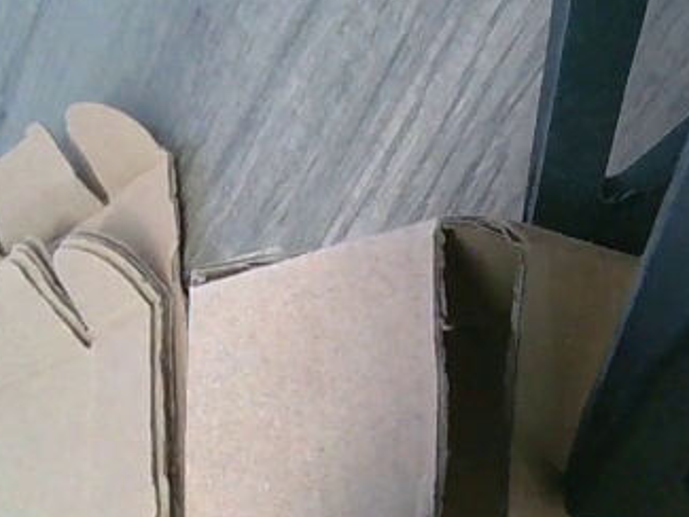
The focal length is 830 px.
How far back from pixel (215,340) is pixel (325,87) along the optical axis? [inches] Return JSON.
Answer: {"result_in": 6.0}
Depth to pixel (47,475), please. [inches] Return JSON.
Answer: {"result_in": 13.6}
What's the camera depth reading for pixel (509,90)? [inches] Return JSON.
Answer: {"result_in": 8.7}
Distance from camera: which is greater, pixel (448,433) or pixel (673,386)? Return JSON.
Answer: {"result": "pixel (448,433)"}
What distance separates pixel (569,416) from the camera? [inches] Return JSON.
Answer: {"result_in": 3.9}
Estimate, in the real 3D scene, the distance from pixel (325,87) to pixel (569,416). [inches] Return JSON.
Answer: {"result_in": 7.7}
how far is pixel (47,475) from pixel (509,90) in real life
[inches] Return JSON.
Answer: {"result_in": 9.8}
